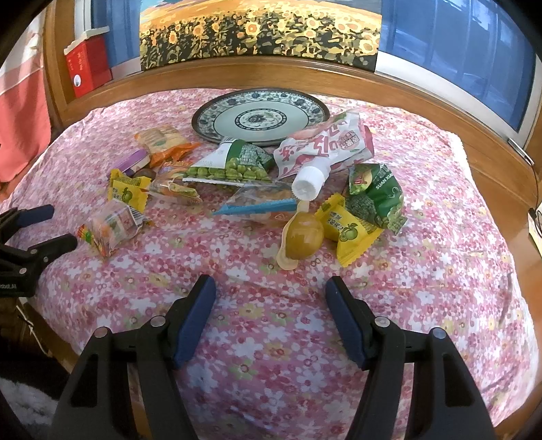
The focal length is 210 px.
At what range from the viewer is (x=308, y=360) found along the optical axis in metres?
0.077

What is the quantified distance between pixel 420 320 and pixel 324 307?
6.3cm

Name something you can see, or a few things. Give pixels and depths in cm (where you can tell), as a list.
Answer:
- green pea bag [376,199]: 12.2 cm
- yellow apple candy [346,228]: 12.0 cm
- round jelly cup [303,236]: 10.6 cm
- blue-clipped clear bag [262,202]
- pink spouted pouch [325,149]: 12.8 cm

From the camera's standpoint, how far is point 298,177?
112 mm

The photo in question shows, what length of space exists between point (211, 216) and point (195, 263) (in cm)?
4.0

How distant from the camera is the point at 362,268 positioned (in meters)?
0.119

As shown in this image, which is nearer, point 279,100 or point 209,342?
point 209,342

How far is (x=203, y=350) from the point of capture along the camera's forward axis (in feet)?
0.256

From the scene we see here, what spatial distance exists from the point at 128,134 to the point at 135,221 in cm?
22.6

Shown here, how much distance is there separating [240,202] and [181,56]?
410 mm

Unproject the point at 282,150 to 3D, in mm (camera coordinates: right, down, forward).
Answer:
(9, -53, 154)

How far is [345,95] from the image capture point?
276mm

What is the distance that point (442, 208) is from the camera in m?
0.154

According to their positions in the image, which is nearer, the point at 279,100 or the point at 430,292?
the point at 430,292

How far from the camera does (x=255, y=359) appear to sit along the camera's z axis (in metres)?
0.077

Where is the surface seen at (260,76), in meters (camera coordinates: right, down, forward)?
(-0.017, -0.235, 0.287)

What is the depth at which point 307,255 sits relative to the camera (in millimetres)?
110

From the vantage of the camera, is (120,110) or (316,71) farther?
(120,110)
